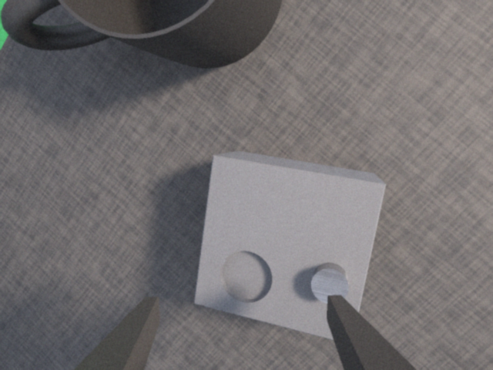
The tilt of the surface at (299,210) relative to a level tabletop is 0°.
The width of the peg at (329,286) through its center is 1.3cm.
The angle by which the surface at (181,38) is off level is 90°.
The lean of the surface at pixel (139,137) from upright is 90°.
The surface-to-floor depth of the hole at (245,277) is 0.3cm.
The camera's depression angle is 74°.
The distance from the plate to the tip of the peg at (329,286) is 0.6cm.
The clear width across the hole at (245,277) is 2.1cm.
